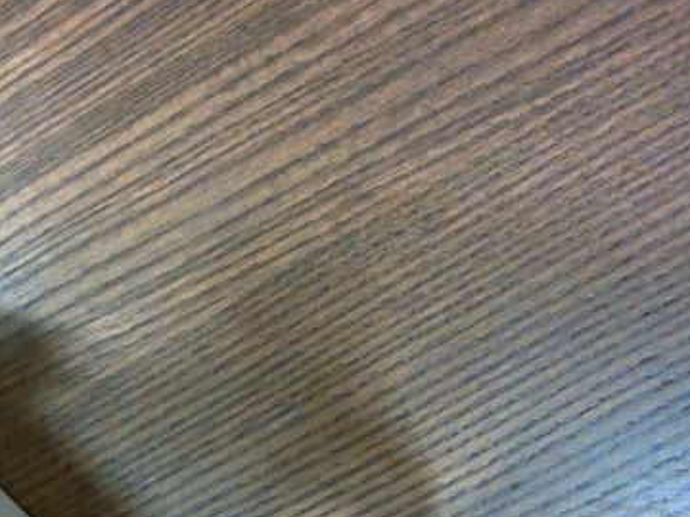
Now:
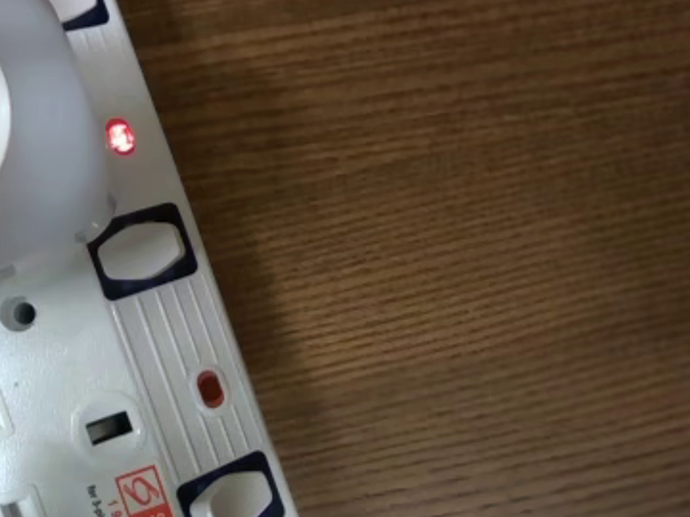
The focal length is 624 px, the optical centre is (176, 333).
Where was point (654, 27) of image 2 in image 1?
out of view
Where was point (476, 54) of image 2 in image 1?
[360, 81]
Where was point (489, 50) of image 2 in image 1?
[377, 68]
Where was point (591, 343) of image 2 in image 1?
[661, 424]
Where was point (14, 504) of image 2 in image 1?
out of view
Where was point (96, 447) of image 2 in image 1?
out of view
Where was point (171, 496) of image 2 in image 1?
out of view
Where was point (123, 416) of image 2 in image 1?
out of view
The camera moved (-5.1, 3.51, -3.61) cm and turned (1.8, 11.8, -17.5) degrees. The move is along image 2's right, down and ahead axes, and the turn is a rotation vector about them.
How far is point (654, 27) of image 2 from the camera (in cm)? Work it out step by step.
Same point in image 1: out of view, so can't triangulate
Estimated depth ≈ 14.6 cm
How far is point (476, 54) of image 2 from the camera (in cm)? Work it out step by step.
Same point in image 1: (360, 81)
Lens distortion: small
Corrected for the turn = (360, 81) rotated by (-1.8, -11.8, 17.5) degrees = (287, 159)
Shift in x = 287 - 476 = -189 px
Pixels from centre = 287 - 176 = 111 px
Depth = (focal length · move right - pixels from centre · move ahead) / shift = (624 · (-5.1) - 111 · (-3.61)) / (-189) = (-3182.4 - (-400.71)) / (-189) = -2781.69 / (-189) = 14.7 cm
